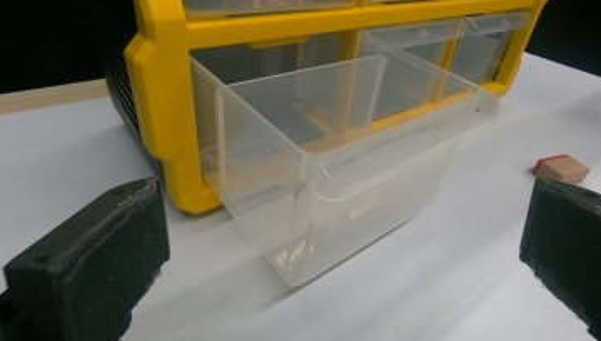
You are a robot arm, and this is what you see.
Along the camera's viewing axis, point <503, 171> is 0.311 m out.
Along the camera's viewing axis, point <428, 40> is 0.273 m out.
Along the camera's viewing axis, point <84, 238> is 0.062 m out.
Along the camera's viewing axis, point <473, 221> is 0.256 m out.
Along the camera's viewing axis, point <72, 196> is 0.248 m out.
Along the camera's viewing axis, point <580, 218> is 0.070 m out.
